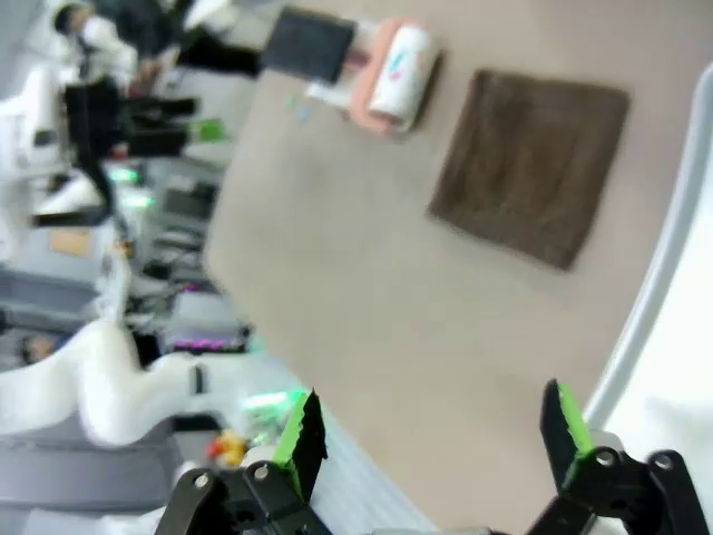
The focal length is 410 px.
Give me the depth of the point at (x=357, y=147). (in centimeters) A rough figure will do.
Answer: ~49 cm
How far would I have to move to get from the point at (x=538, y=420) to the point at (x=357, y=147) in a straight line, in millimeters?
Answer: ~369 mm
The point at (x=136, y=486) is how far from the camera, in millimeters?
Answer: ~2824 mm
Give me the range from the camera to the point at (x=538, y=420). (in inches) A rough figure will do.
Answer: ~11 in
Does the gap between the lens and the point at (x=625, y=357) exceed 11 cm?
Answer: yes
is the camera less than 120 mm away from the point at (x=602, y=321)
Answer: no
